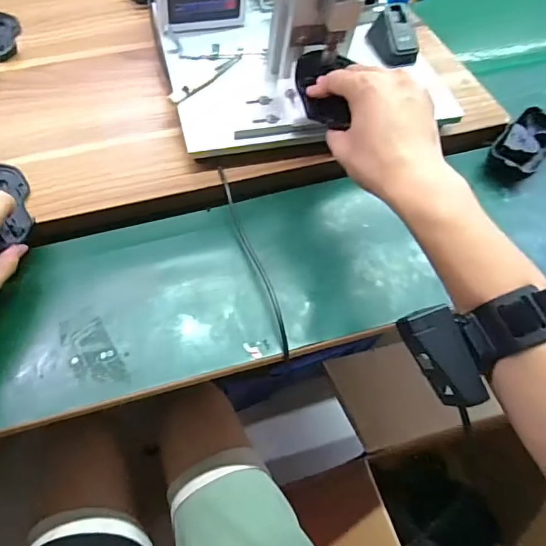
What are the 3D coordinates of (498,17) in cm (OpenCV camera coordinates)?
(50.4, -58.8, 113.3)

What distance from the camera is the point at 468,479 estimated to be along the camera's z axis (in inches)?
42.11

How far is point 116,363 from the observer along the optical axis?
0.380 metres

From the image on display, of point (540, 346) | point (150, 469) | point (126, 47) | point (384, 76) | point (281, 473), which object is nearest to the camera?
point (540, 346)

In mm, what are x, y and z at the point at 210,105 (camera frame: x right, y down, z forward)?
(-70, -179, 477)

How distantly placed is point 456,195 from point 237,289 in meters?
0.201

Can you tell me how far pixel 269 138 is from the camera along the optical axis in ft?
1.534

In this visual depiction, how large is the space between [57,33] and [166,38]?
0.169 m

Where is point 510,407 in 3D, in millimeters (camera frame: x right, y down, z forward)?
(158, 92, 333)

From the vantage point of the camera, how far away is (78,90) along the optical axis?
0.537 meters

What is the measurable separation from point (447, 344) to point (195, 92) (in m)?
0.357

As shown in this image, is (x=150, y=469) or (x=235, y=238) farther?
(x=150, y=469)

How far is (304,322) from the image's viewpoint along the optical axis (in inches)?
16.99

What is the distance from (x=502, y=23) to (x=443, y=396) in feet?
3.641

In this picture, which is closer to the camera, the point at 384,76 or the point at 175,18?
the point at 384,76

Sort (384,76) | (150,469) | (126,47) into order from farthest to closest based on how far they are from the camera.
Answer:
(126,47), (150,469), (384,76)

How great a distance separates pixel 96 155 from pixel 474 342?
39.5 centimetres

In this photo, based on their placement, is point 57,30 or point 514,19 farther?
point 514,19

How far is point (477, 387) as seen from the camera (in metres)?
0.327

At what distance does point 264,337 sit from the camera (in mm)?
416

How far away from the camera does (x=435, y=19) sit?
1.167 meters

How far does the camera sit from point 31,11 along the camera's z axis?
58.0 cm

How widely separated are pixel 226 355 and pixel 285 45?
1.042 feet
